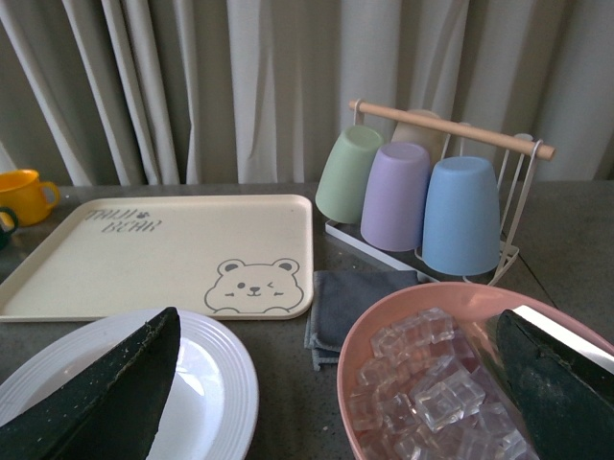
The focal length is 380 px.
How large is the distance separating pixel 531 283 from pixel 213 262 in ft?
1.302

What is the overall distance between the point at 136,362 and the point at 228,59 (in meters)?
0.603

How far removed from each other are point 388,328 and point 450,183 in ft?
0.492

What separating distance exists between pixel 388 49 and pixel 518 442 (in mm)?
500

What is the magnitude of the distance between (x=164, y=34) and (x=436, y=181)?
0.464m

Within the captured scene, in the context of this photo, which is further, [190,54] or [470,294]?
[190,54]

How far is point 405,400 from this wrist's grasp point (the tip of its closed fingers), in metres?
0.205

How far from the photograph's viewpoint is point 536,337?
86 mm

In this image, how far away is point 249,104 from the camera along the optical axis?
1.964 feet

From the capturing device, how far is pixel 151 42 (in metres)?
0.558

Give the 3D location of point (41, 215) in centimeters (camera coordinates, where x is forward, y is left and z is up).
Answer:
(59.9, 42.0, 3.1)

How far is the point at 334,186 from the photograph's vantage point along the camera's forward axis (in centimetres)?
46.5

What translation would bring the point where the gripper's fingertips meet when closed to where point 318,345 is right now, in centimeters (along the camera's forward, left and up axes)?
(27.5, -0.4, -8.7)

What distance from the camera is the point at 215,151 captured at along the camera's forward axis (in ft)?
2.239

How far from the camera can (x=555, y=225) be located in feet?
1.866

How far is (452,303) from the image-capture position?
0.317m

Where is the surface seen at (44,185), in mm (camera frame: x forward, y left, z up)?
(599, 416, 78)

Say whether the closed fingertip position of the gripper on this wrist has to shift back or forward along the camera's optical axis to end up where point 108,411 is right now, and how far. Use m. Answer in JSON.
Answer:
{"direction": "back", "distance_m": 0.031}

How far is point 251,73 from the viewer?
1.862ft

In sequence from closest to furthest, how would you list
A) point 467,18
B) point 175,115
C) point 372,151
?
point 372,151 < point 467,18 < point 175,115

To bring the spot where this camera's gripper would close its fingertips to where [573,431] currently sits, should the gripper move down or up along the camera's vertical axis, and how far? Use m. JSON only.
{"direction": "down", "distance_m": 0.017}

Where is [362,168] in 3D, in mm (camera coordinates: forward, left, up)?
(430, -62, 75)

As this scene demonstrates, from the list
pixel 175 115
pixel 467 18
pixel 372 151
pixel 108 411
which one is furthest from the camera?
pixel 175 115

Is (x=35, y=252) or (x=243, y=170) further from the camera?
(x=243, y=170)

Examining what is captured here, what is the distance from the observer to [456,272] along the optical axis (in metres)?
0.385

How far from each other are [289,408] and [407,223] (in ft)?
0.715

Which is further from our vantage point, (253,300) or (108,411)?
(253,300)
